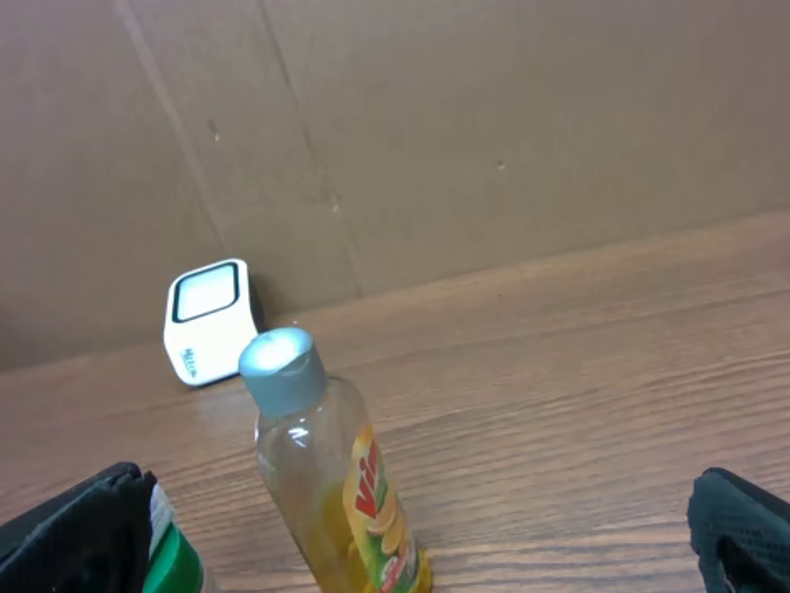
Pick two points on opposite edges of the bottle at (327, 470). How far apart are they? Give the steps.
Real size ≈ 4.8 cm
Opposite edges: (271, 493), (378, 450)
Size in the image = √((378 - 271)² + (493 - 450)²) = 115 px
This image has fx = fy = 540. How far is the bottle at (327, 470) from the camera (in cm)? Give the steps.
Distance from the camera = focal length · real size / size in the image = 540 · 4.8 / 115 = 22.5 cm
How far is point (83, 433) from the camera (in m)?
0.53
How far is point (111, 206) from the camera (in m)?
0.63
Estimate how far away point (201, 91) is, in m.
0.56
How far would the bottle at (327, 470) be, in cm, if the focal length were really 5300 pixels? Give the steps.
Distance from the camera = focal length · real size / size in the image = 5300 · 4.8 / 115 = 221.2 cm
